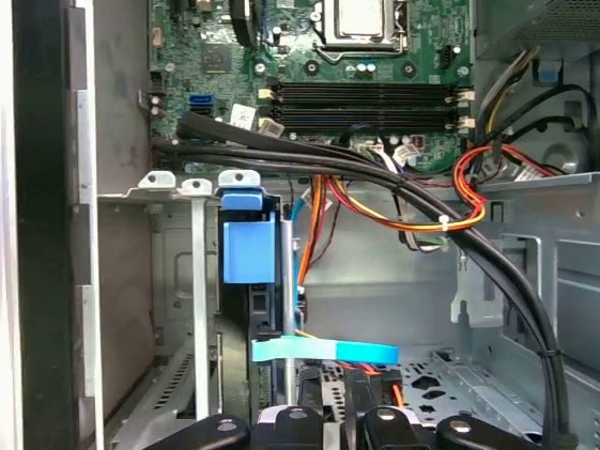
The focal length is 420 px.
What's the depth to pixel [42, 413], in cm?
16 centimeters.
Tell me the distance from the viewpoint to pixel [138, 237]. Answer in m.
0.30 meters.
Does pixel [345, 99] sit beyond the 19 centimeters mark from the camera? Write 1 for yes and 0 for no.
1
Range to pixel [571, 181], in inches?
8 inches.
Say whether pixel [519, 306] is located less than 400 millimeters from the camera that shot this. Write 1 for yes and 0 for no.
1
